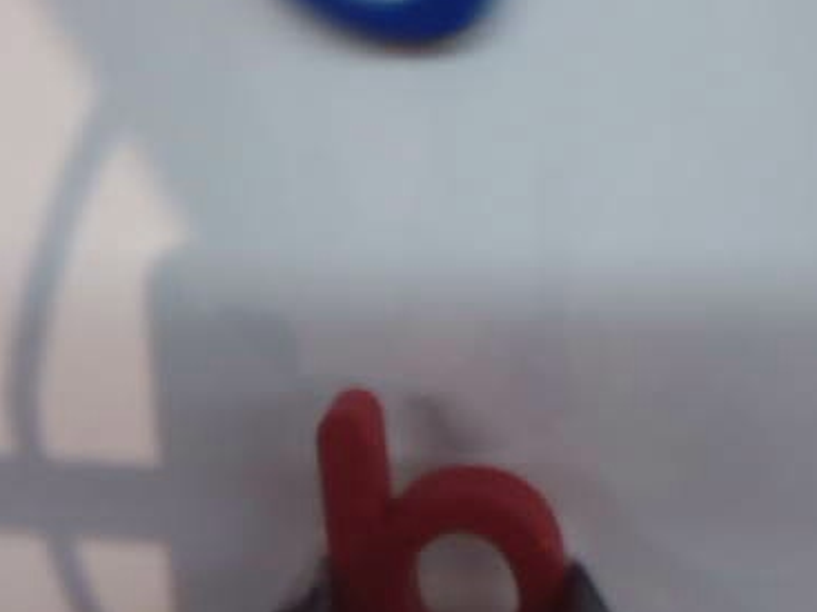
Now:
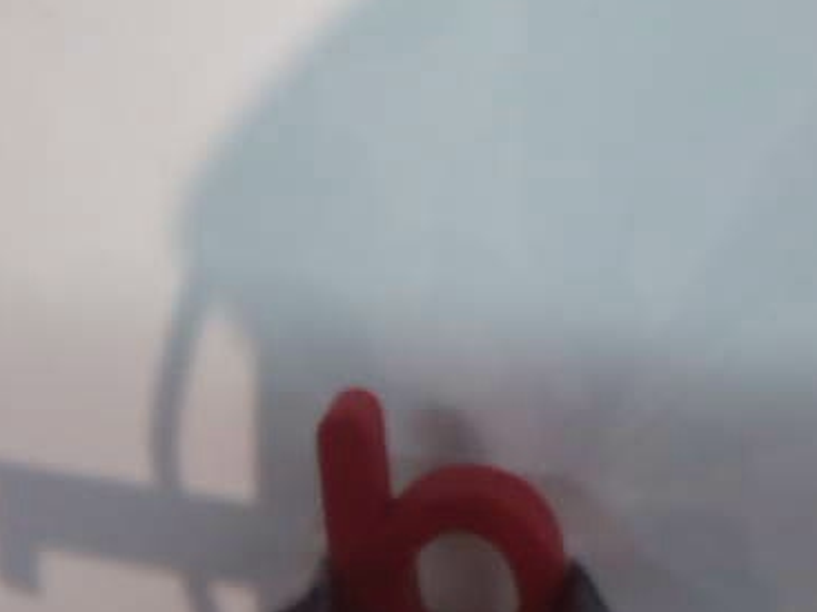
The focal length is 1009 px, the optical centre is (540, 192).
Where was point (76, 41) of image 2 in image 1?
out of view
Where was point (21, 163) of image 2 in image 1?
out of view
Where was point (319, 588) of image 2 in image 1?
on the gripper
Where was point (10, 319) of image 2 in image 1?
out of view
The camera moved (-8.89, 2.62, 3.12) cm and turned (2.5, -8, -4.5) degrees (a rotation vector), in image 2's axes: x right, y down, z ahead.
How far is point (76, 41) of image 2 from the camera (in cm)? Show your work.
Same point in image 1: out of view, so can't triangulate
Estimated depth ≈ 11.4 cm
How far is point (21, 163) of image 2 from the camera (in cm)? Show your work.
Same point in image 1: out of view, so can't triangulate
Estimated depth ≈ 11.9 cm
